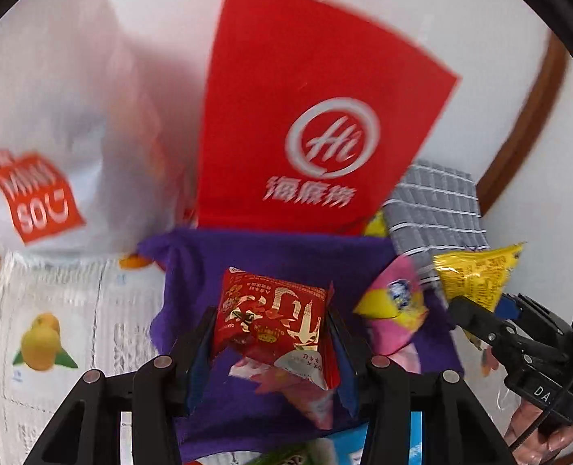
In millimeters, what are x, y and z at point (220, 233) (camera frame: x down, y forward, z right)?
(1, 256, -69)

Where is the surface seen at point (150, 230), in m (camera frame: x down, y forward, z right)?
(-0.004, 0.227, -0.138)

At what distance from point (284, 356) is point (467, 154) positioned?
603 mm

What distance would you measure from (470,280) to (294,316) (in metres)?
0.11

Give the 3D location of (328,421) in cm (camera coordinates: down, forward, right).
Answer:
(14.9, 15.5, 3.7)

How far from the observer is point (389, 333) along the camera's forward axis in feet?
0.77

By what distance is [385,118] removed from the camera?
197 mm

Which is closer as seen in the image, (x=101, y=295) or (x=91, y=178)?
(x=91, y=178)

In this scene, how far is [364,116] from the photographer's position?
193 millimetres

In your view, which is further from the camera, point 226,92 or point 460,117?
point 460,117

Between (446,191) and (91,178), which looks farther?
(446,191)

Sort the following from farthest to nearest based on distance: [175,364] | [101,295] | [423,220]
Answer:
[423,220] → [101,295] → [175,364]

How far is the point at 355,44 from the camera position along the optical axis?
0.461 feet

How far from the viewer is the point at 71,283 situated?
192mm

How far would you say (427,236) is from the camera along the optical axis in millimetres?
331

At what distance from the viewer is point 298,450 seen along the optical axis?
15.2 cm

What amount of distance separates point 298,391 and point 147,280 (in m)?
0.18

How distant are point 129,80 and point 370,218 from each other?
313mm

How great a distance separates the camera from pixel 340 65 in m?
0.15

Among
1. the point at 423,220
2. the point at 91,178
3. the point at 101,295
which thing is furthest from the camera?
the point at 423,220

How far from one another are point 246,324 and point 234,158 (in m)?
0.16

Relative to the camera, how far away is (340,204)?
27.9cm

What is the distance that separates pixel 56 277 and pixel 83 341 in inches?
3.53
